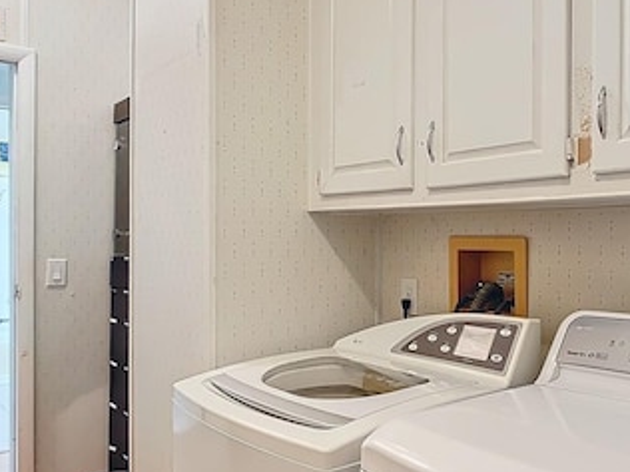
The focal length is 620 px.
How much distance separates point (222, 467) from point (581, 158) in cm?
98

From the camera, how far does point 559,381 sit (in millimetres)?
1264

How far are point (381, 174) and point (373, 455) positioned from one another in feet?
2.77

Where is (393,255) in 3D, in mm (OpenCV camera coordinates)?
(276, 67, 2101)

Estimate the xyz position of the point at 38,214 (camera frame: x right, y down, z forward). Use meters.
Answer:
(-1.19, -0.10, 2.97)

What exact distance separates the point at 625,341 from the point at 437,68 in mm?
769

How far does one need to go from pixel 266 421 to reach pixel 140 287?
1.10 metres

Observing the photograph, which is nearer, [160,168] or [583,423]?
[583,423]

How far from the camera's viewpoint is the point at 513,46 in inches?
51.0

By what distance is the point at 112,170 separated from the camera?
3.13 m

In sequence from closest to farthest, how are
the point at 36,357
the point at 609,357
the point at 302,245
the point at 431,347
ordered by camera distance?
1. the point at 609,357
2. the point at 431,347
3. the point at 302,245
4. the point at 36,357

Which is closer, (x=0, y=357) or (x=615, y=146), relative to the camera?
(x=615, y=146)

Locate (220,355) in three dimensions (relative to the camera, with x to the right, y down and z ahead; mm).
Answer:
(-251, 333, 1805)

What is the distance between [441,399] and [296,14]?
4.15 ft

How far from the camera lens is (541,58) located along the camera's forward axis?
4.05ft

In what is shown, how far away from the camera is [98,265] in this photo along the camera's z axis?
10.2 ft

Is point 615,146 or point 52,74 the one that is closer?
point 615,146

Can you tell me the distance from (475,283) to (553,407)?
0.76 metres

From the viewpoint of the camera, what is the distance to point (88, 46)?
308 centimetres

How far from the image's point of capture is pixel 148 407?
216cm

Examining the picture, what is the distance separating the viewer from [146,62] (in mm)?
2175

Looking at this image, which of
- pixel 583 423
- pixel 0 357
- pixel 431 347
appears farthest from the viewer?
pixel 0 357

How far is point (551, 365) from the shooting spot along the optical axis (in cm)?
130
